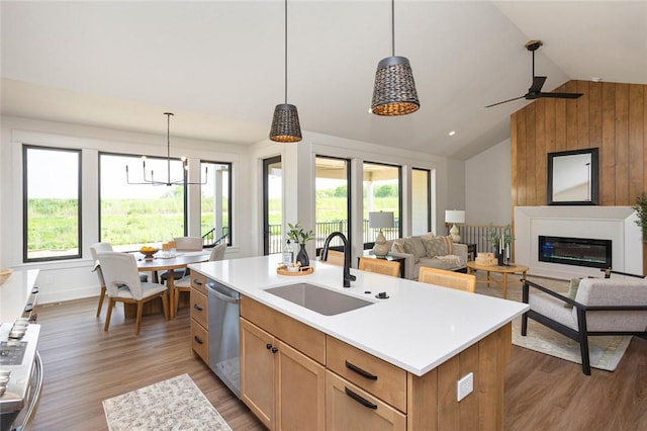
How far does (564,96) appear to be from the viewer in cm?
469

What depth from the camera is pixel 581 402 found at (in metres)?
2.32

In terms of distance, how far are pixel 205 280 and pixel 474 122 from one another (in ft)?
20.5

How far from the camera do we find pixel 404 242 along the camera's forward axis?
19.6 feet

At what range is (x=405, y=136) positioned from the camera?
20.9 feet

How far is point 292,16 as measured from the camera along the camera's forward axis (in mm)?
3111

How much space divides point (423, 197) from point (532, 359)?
5368mm

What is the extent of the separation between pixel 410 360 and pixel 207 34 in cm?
331

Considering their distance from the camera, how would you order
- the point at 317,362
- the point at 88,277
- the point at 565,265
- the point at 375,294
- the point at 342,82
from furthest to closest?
1. the point at 565,265
2. the point at 88,277
3. the point at 342,82
4. the point at 375,294
5. the point at 317,362

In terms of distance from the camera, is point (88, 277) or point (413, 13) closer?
point (413, 13)

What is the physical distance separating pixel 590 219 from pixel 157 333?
7384 mm

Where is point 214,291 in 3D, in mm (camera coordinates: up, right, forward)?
(-591, -842, 2473)

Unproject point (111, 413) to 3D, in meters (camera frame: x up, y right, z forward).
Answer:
(-1.37, -1.47, 2.22)

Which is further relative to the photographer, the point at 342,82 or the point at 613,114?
the point at 613,114

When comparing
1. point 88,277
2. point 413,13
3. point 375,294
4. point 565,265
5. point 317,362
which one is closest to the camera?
point 317,362

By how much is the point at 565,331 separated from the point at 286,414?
2668 millimetres

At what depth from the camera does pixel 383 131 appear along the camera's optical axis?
5926mm

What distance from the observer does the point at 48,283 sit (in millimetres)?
4680

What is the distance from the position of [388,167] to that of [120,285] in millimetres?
5688

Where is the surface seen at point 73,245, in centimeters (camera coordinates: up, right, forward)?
(-47, -394, 503)

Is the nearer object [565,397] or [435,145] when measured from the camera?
[565,397]

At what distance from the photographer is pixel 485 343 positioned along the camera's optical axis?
1475mm

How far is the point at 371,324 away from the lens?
1.46 m
